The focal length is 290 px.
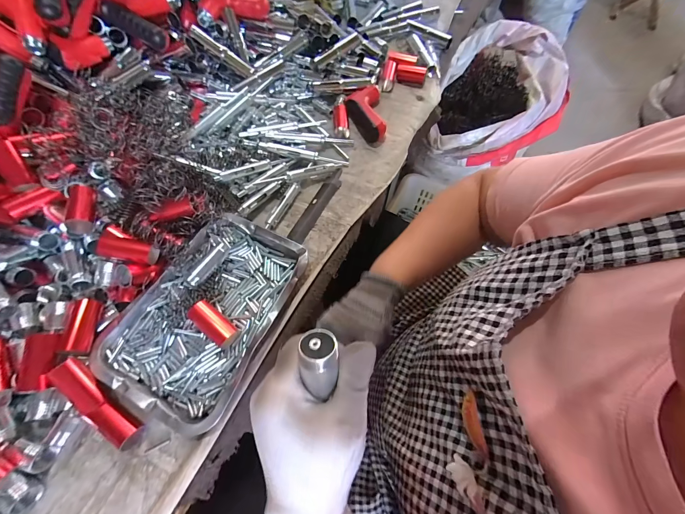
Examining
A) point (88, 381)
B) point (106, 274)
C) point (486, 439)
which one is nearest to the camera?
point (486, 439)

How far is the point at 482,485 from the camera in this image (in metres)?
0.19

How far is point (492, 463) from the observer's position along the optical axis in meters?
0.20

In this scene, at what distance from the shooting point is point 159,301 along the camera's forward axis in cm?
39.3

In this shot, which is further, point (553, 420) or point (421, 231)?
point (421, 231)

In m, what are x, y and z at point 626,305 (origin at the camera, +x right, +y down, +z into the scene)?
(0.160, 0.027, 0.166)

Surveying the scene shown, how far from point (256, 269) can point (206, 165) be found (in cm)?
20.4

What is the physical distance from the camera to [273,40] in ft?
2.08

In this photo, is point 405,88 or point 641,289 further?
point 405,88

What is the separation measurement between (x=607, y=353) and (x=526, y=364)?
0.04 m

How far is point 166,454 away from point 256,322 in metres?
0.17

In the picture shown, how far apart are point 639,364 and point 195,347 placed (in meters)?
0.41

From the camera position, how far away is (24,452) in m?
0.32

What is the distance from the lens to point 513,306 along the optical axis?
22.1 cm

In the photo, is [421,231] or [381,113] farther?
[381,113]

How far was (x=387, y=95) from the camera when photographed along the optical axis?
624 millimetres

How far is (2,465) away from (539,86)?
1062 millimetres

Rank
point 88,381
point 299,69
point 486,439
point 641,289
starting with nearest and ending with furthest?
point 641,289 → point 486,439 → point 88,381 → point 299,69

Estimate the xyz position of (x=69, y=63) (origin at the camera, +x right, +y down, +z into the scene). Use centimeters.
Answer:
(-45.2, -32.0, 48.7)

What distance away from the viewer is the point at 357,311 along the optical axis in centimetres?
30.1

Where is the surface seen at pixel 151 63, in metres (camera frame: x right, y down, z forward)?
(-0.357, -0.363, 0.553)

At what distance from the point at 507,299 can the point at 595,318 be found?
0.216 feet

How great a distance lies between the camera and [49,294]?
0.39m
